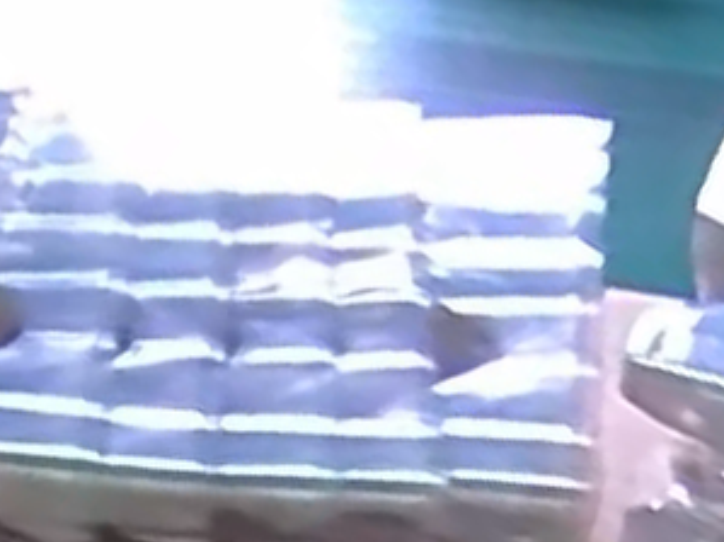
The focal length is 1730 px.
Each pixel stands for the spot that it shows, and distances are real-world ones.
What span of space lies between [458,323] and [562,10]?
39.0 centimetres

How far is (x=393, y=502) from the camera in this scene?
20.11 inches

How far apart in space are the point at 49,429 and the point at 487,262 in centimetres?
15.1

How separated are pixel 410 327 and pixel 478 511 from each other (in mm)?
61

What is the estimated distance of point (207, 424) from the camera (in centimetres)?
50.4

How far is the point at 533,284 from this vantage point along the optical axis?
55.9 centimetres

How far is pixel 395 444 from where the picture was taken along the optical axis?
0.505 metres

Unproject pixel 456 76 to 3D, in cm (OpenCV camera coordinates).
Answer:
(4.8, -10.0, 90.2)

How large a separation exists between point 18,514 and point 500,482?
139 mm

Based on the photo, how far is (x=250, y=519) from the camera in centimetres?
51.3

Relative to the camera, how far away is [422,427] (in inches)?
19.91

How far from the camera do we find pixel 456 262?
56.1 cm

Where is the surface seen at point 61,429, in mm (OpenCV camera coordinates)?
(-87, 47, 503)

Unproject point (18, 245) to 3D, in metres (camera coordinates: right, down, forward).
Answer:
(-0.112, -0.008, 0.557)

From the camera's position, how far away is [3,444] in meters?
0.498

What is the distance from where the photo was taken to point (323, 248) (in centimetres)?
55.5
